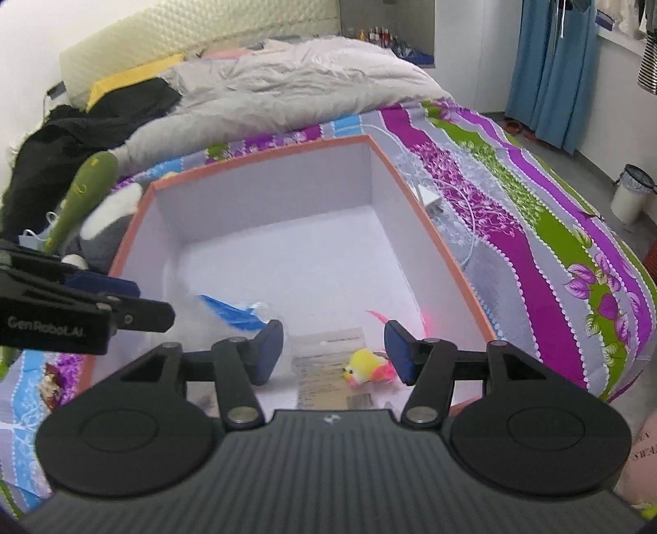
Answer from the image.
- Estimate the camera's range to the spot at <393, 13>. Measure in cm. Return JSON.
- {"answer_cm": 154.5}
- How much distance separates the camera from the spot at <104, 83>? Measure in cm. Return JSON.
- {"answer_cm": 121.6}
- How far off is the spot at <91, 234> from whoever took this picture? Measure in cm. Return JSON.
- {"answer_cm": 34.3}
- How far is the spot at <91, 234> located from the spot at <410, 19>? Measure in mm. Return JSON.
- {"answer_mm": 2006}
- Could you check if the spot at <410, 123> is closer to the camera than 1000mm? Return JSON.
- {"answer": true}
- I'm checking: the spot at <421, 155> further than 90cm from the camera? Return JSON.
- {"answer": false}
